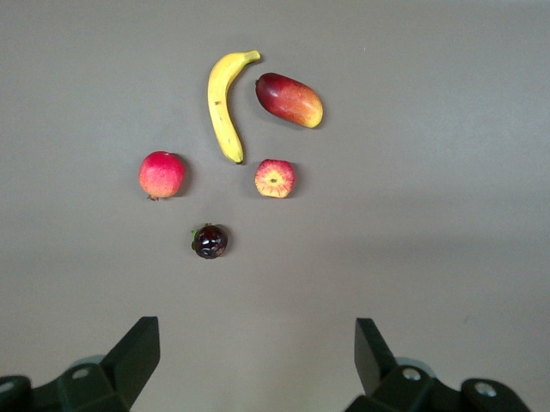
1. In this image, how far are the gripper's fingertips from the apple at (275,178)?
15.6 in
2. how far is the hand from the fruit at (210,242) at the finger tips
16.9 in
